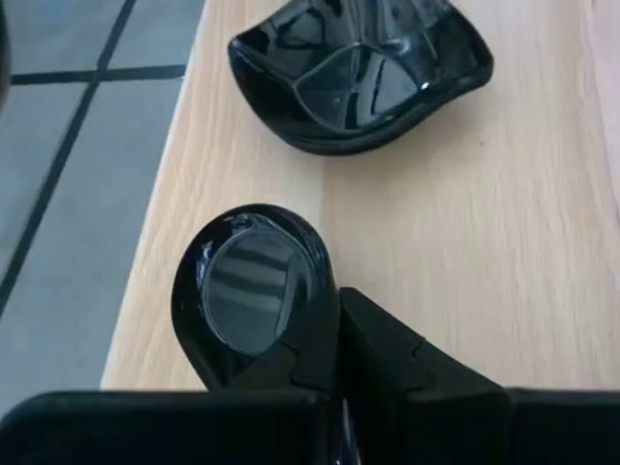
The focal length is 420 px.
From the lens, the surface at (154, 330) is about 180 millimetres away.
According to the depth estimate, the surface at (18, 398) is 1362 millimetres from the camera.
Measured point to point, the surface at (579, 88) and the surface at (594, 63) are 26 millimetres apart.
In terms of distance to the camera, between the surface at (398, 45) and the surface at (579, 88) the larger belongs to the surface at (579, 88).
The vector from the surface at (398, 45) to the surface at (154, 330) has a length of 159 millimetres.
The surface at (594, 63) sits 332 millimetres from the camera.
